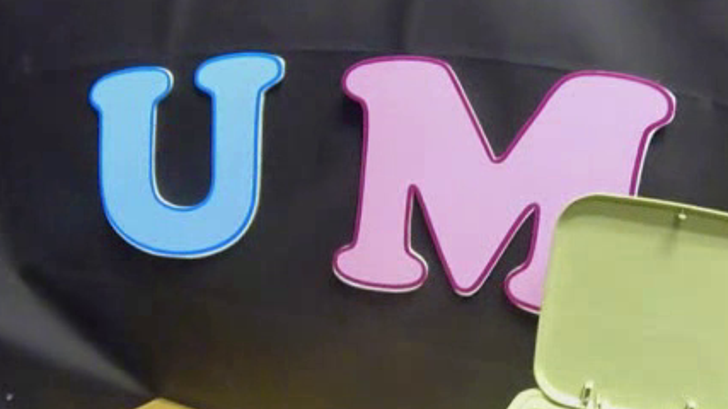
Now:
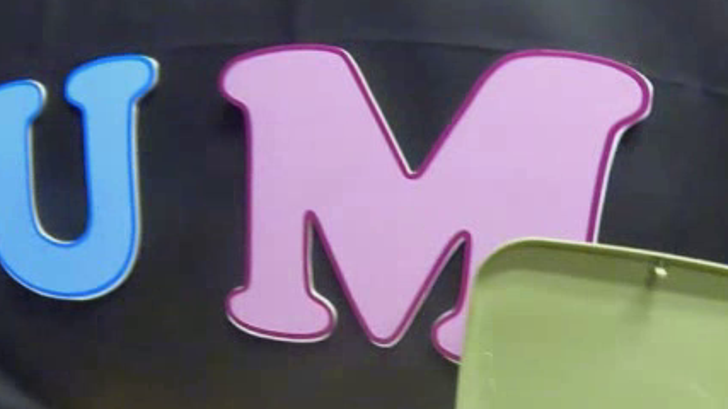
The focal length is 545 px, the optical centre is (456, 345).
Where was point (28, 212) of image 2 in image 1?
[147, 180]
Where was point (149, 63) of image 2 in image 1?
[277, 61]
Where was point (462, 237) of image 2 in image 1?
[533, 208]
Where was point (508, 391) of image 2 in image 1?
[573, 306]
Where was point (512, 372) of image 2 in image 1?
[576, 292]
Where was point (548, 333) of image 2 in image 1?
[606, 261]
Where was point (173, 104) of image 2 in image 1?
[292, 96]
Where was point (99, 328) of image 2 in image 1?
[197, 288]
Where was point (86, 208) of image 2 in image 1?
[208, 178]
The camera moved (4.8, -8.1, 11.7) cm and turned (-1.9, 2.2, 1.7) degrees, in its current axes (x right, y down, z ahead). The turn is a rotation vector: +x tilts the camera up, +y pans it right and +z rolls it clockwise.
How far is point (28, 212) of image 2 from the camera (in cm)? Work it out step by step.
Match in image 1: (147, 180)
Lens distortion: too large to triangulate
Estimated depth ≈ 45.8 cm
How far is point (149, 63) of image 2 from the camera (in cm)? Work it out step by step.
Match in image 1: (277, 61)
Lens distortion: too large to triangulate
Estimated depth ≈ 38.8 cm
